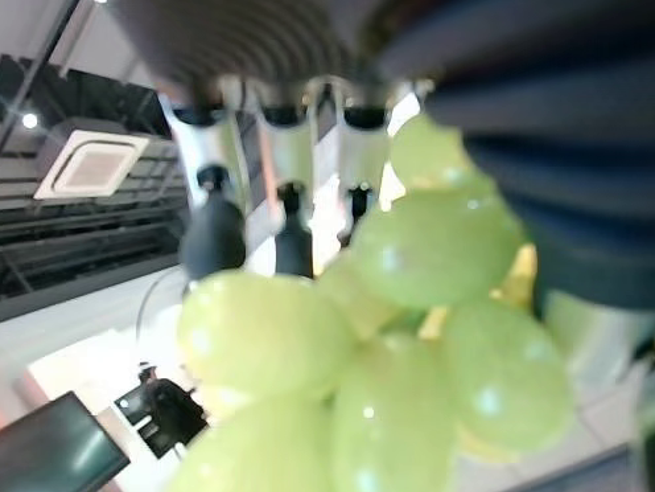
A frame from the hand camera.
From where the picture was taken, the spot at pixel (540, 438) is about 71 millimeters away.
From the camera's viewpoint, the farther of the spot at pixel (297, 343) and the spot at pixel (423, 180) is the spot at pixel (423, 180).
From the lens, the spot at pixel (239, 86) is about 114 millimeters away.
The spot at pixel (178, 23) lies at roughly 79 millimeters from the camera.
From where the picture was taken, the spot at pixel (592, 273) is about 64 millimeters away.
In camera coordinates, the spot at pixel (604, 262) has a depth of 61 millimeters.
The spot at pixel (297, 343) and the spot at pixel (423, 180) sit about 54 millimeters from each other.
